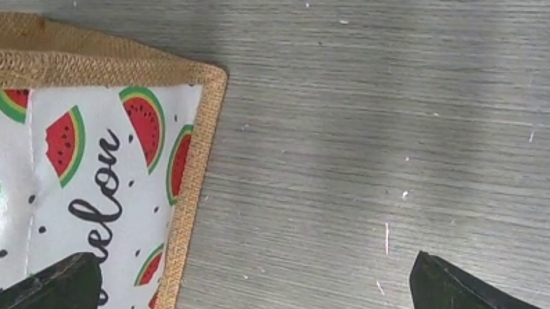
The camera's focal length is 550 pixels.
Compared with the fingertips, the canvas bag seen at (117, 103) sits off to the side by 61 mm left.
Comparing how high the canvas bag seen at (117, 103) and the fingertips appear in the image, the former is higher.
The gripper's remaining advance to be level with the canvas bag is 103 mm.
